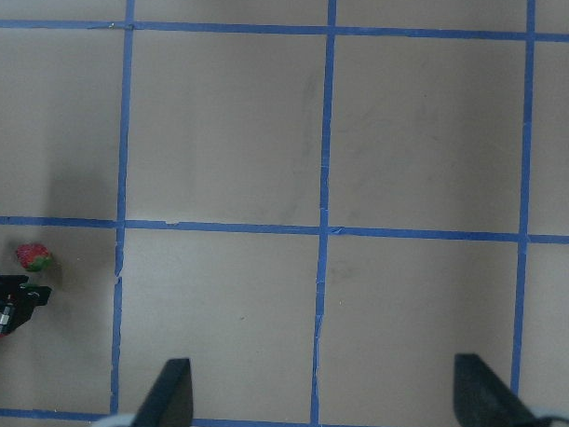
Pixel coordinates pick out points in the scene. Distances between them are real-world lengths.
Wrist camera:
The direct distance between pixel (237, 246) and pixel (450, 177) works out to 26.6 centimetres.
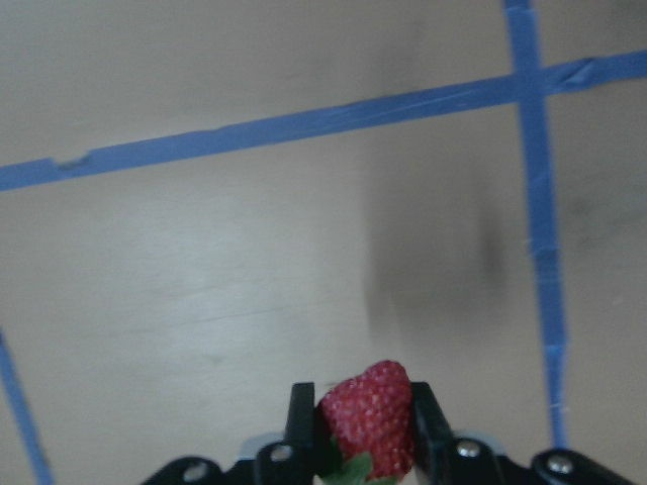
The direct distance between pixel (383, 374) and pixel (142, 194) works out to 12.3 centimetres.
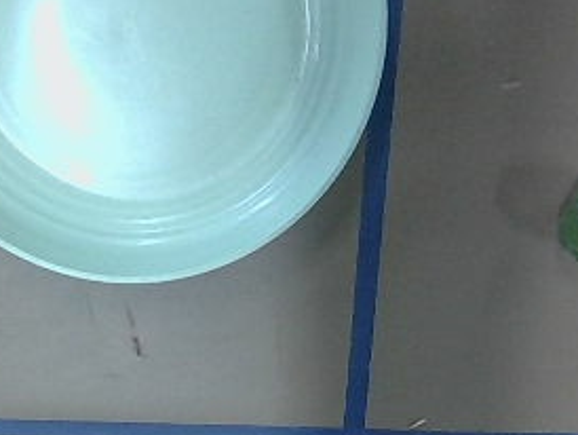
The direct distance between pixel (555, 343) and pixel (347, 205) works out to 11.4 centimetres.
